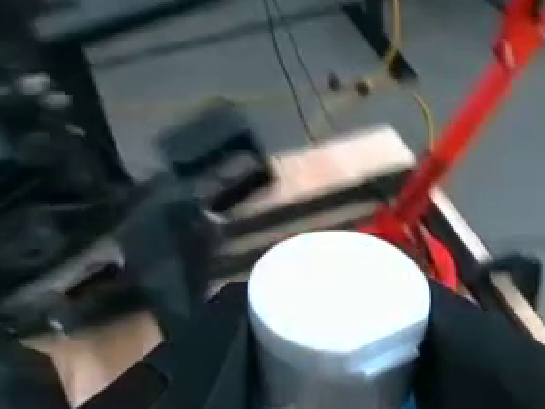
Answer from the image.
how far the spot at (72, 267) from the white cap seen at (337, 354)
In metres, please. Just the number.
0.17
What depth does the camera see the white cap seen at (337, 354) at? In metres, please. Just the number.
0.08
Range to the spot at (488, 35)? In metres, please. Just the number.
2.64
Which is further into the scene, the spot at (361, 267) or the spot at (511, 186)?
spot at (511, 186)
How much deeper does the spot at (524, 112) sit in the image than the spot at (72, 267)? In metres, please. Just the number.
1.97
